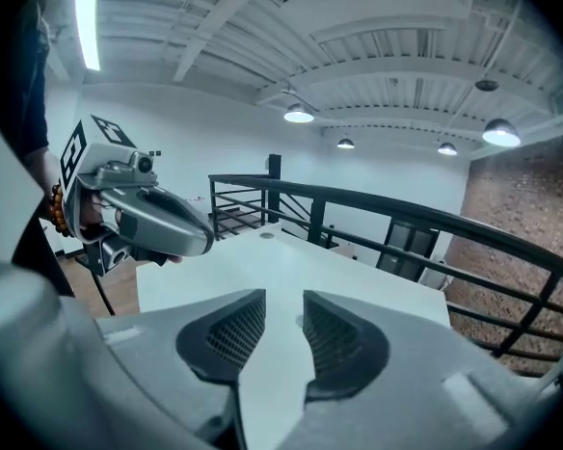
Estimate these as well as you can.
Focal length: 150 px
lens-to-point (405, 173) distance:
4.0 metres
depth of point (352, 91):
2.4 metres
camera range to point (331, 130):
4.9 metres
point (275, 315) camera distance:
0.3 metres
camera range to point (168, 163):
2.2 metres
